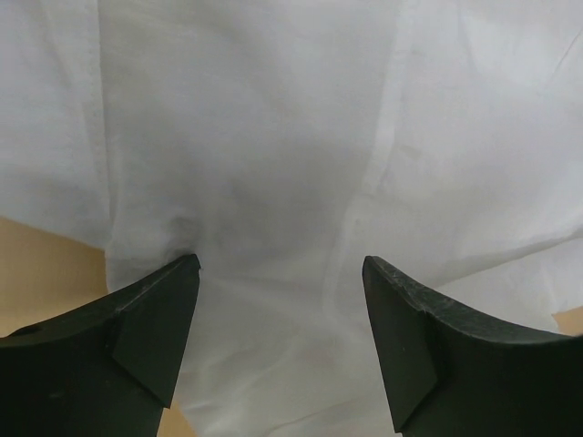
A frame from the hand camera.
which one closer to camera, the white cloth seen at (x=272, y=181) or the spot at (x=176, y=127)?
The spot at (x=176, y=127)
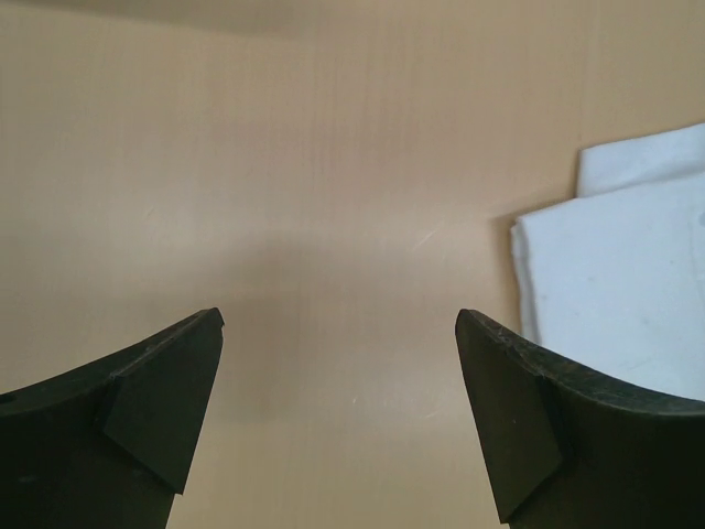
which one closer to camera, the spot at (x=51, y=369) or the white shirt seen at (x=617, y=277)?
The spot at (x=51, y=369)
